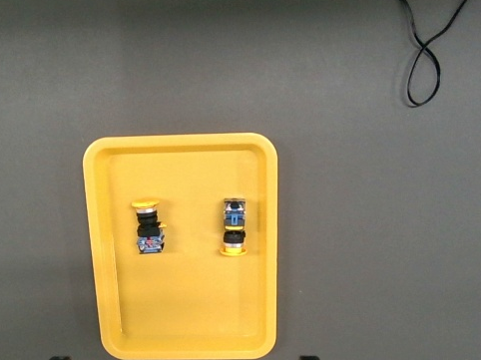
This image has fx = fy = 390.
Operator: i need the depth for the tray at <184, 302>
(in centimeters) Format: JSON
Robot: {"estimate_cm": 59.9}
Operator: Measured side to side, is the tray at <184, 302> larger than 11cm? Format: JSON
Robot: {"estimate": true}
